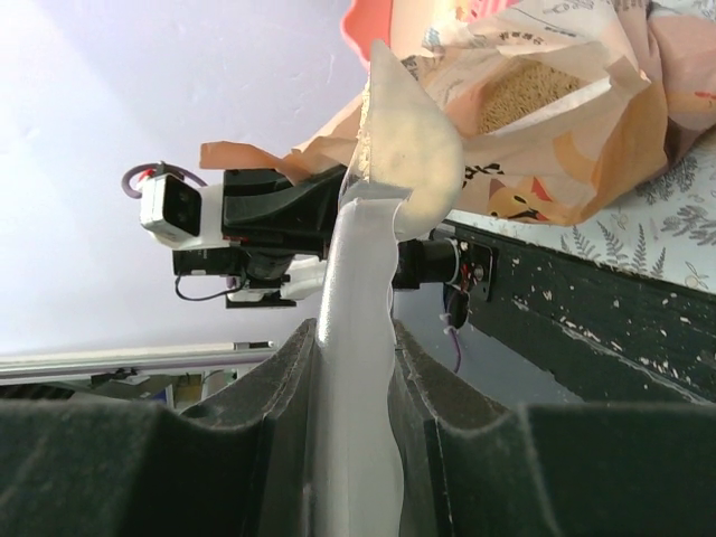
Question: What's the distance from my viewpoint to the surface at (79, 151) in millimeters?
Answer: 771 millimeters.

Question: How much more remote from the camera is the surface at (82, 370) than the surface at (558, 131) in millimeters?
Answer: 558 millimeters.

Question: How far does the camera sit from the surface at (503, 505) in millimeters?
Answer: 40 millimeters.

Question: Quick check: how far is the surface at (577, 149) from the surface at (118, 318) in millimeters?
Answer: 853 millimeters.

Question: What's nearer the camera in this picture, the surface at (577, 149) or the surface at (257, 100)?
Answer: The surface at (577, 149).

